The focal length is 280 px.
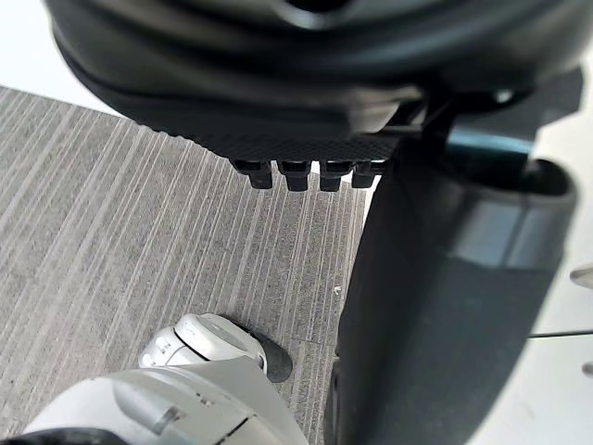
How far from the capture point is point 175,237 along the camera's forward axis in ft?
1.926

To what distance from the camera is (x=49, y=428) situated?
100 millimetres

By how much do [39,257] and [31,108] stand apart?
354mm

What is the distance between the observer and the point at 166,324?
0.531m

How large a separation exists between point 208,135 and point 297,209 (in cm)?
62.3

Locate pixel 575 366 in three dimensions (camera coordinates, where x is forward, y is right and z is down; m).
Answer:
(0.195, 0.191, 0.093)

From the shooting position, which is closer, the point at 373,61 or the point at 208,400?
the point at 373,61

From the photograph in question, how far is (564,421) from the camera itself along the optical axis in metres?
0.194

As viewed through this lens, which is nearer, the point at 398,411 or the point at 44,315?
the point at 398,411

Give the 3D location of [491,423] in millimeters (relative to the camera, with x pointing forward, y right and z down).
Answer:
(252, 167, 171)

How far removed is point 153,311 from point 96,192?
28.0 cm

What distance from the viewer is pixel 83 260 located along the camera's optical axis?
53.2 centimetres

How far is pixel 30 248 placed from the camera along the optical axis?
20.27 inches

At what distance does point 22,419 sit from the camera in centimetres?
43.2

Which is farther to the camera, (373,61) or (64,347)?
(64,347)

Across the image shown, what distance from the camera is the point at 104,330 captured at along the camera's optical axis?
50.4cm

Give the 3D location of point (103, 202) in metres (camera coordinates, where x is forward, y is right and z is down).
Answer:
(0.574, -0.428, -0.072)

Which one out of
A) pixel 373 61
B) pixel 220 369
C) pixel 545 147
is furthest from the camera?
pixel 545 147

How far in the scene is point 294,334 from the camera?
582 millimetres

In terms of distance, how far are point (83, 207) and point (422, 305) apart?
2.314 ft

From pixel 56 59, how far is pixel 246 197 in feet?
1.669

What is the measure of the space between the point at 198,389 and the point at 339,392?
9.2 cm

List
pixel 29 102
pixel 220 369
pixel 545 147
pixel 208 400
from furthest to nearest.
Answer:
pixel 29 102 > pixel 545 147 > pixel 220 369 > pixel 208 400
